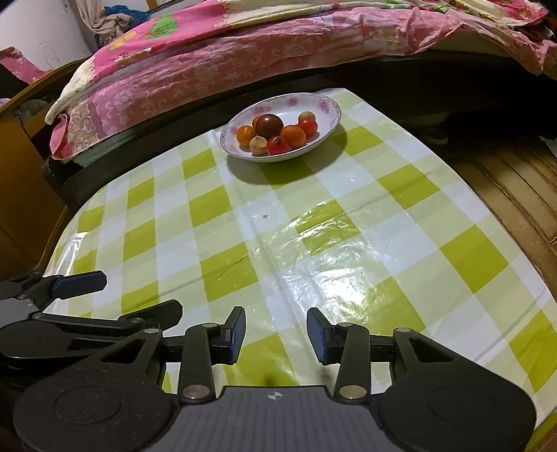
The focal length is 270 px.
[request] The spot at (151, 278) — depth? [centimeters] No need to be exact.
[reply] 29 centimeters
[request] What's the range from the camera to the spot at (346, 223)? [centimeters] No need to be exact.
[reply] 27 centimeters
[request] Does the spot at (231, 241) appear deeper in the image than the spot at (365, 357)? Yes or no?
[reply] yes
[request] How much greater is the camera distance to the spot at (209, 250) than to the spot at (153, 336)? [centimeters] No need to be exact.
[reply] 21 centimeters
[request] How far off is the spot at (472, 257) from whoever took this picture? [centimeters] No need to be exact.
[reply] 20 centimeters
